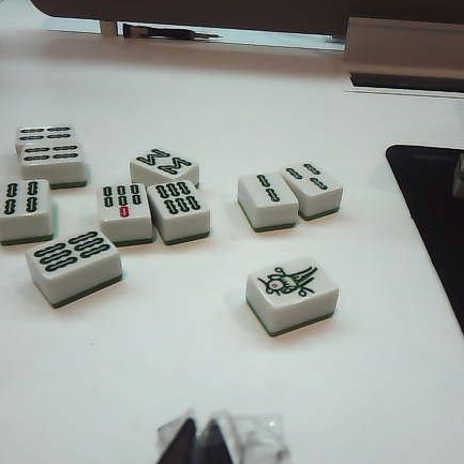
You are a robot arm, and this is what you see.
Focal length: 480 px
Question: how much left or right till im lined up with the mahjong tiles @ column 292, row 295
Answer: right 3.2 centimetres

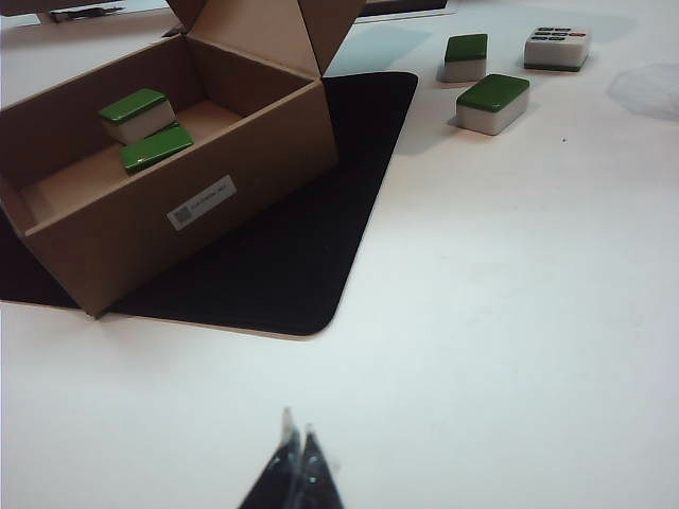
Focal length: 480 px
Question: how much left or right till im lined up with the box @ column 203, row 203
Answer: left 7.7 centimetres

